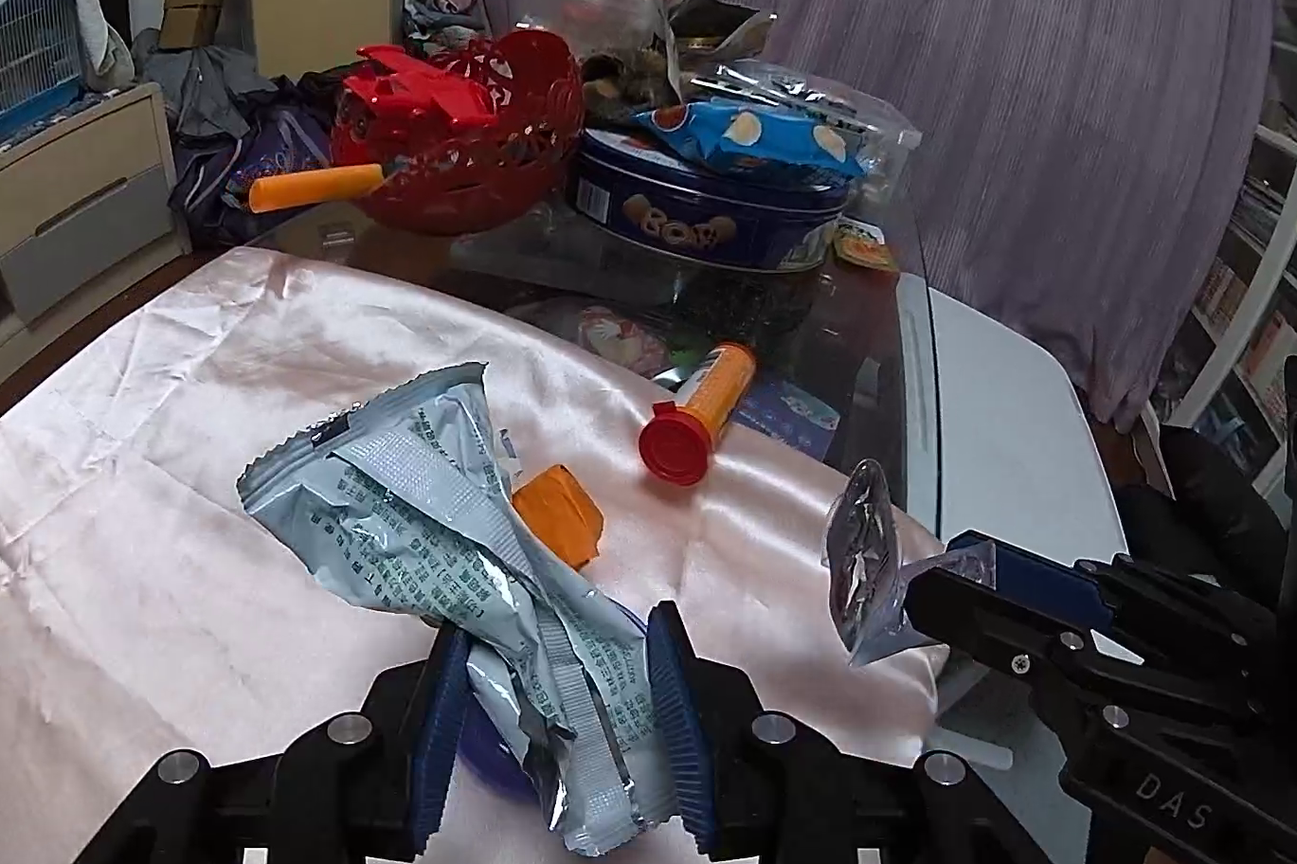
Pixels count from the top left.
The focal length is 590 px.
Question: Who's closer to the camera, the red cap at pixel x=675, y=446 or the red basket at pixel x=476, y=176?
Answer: red cap

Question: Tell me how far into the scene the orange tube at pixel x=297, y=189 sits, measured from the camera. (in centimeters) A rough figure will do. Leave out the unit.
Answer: 30

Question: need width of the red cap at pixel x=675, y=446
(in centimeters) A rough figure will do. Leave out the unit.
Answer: 3

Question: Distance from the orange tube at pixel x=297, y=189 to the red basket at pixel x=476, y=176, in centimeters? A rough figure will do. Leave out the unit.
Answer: 12

